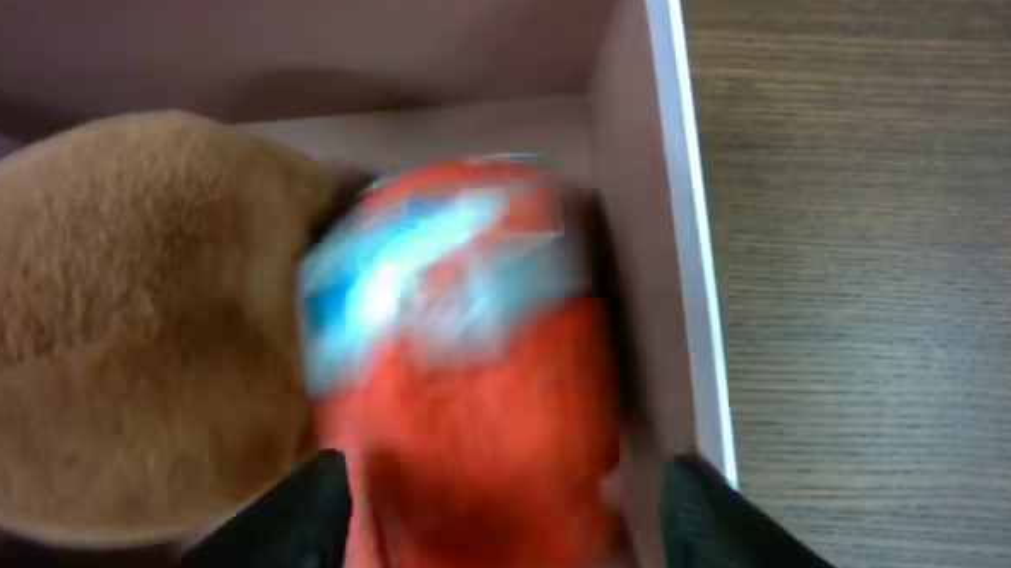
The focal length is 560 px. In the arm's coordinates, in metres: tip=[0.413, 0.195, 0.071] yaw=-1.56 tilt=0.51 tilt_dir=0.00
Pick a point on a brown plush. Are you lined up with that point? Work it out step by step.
Brown plush: pixel (118, 329)
Going straight down, the gripper lands at: (503, 465)
Error right in the image ≈ -0.073 m
Error up in the image ≈ 0.025 m
Image right, in the arm's axes = (cos(yaw), sin(yaw)) = (cos(-1.56), sin(-1.56)) = (0.011, -1.000)
Image up, in the arm's axes = (-sin(yaw), cos(yaw)) = (1.000, 0.011)
Move = error right × image right + error up × image up = -0.073 × (0.011, -1.000) + 0.025 × (1.000, 0.011) = (0.024, 0.073) m
New position = tip + move = (0.413, 0.195) + (0.024, 0.073) = (0.437, 0.268) m
Distance to move = √(0.024² + 0.073²) = 0.077 m
Lined up (within 0.02 m)? 0.077 ≥ 0.02, so no
